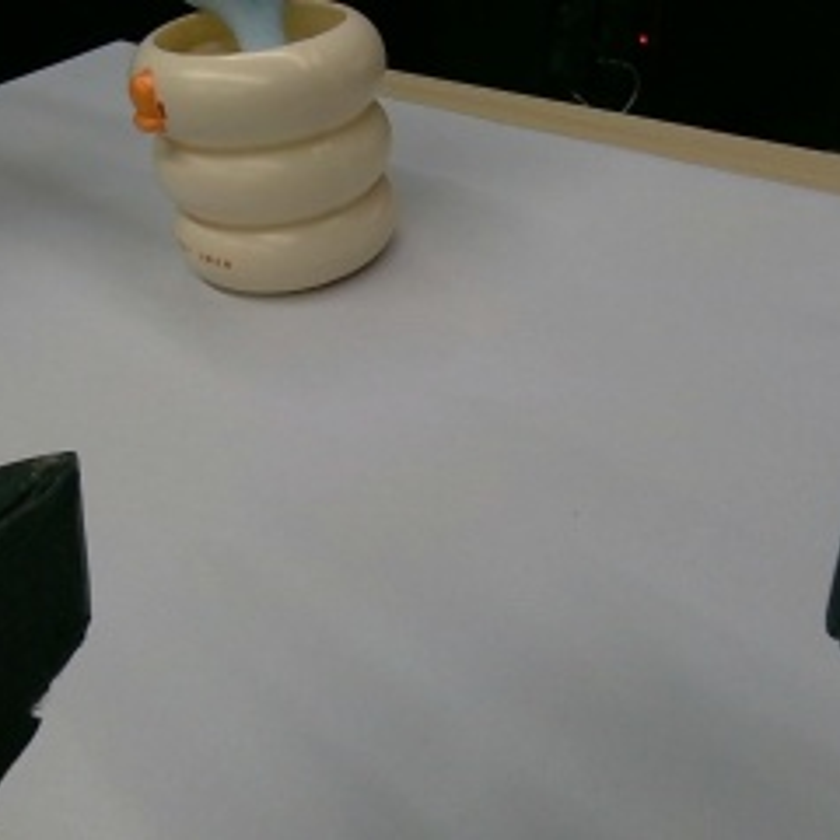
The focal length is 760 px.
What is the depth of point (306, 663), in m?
0.201
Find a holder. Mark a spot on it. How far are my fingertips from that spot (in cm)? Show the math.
Where the fingertips would meet: at (441, 464), depth ≈ 11.2 cm
Holder: at (274, 148), depth ≈ 29.0 cm
Forward = object depth − fingertip depth = 29.0 − 11.2 = 17.8 cm
Right of the fingertips ≈ -4.9 cm
Down from the fingertips ≈ -11.0 cm
Distance = √(forward² + right² + down²) = √(17.8² + (-4.9)² + (-11.0)²) = 21.5 cm
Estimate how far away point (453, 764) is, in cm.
17.7
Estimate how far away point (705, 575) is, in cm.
20.9
